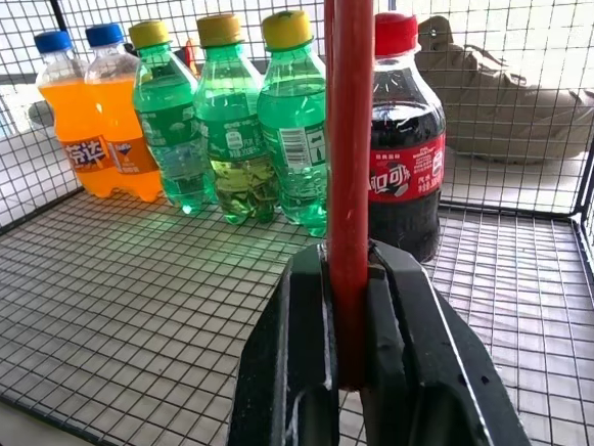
Of the surface at <196, 424> and the red bottle opener at <349, 127>, which has the smaller depth?
The red bottle opener at <349, 127>.
Tell me how far into the scene the surface at <358, 243> sits, measured from the camera. No need to be exact.
7 centimeters.
Which has the lower depth value, the surface at <77, 223> or the surface at <459, 209>?
The surface at <459, 209>.
Which object has the greater depth, the surface at <351, 327> or the surface at <452, 26>?
The surface at <452, 26>.
